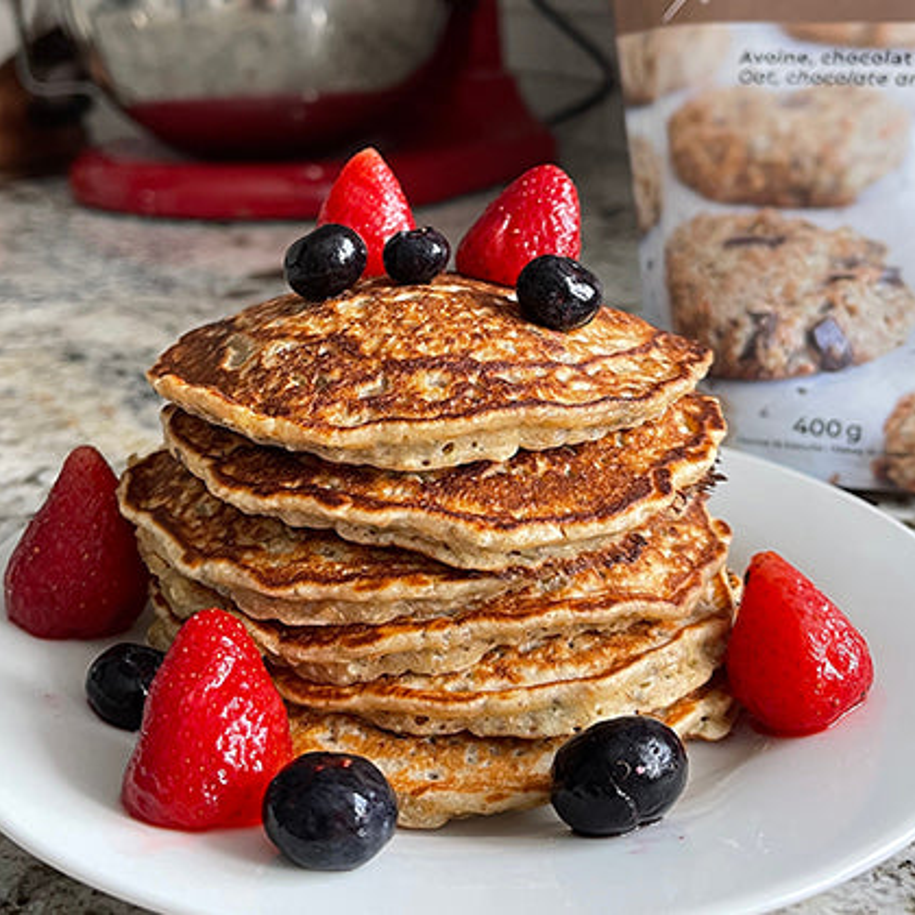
What is the true length of the red strawberry at 208,733, not its size in pixels? I need it in meters.
Answer: The physical length of the red strawberry at 208,733 comes to roughly 0.033 m.
Along whichever side is longest, how long is the top pancake at 423,375? I need it in meters.
Answer: Measured along its longest side, the top pancake at 423,375 is about 0.092 m.
Find the true width of the stack of pancakes at 443,528. I need it in meters.
Answer: For the stack of pancakes at 443,528, the width is 0.098 m.
